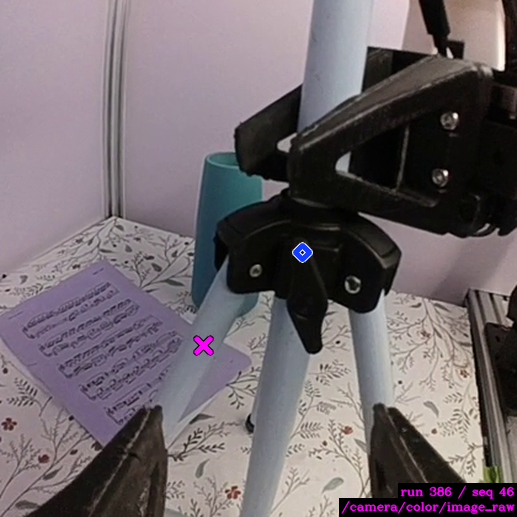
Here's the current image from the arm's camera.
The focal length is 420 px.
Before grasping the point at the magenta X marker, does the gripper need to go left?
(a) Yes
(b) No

a

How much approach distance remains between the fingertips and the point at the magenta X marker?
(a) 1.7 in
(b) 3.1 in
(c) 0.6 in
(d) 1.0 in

a

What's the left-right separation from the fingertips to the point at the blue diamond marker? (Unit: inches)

right: 0.4 in

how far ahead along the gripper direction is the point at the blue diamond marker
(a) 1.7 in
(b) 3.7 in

a

